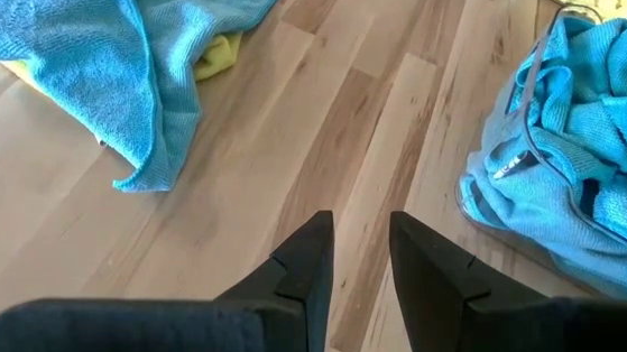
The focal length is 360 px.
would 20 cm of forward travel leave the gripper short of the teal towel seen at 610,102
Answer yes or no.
No.
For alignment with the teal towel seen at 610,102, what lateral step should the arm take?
Right by 16.4 cm.
